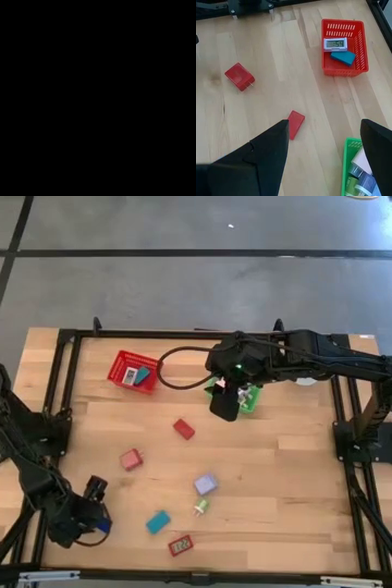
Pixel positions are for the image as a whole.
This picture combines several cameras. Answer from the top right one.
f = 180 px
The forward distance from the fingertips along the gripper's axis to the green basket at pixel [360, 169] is 18.9cm.
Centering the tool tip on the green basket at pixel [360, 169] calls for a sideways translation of 9.0cm to the right.
